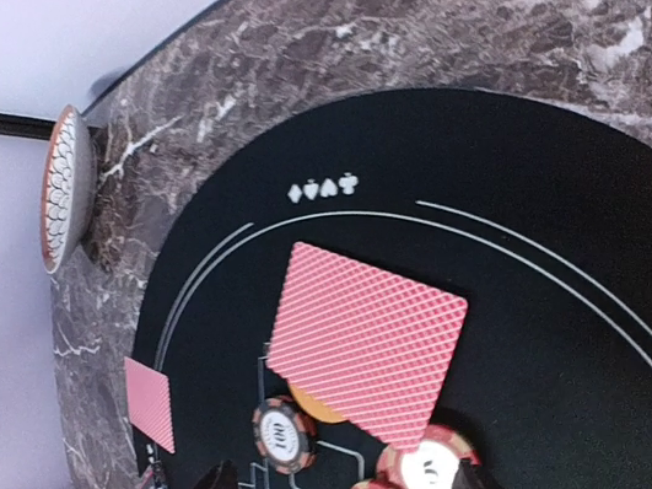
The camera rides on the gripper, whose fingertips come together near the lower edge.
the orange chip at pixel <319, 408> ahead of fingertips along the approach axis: 76 mm
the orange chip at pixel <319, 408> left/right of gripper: left
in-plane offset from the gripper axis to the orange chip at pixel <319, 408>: left 12 mm, down 46 mm
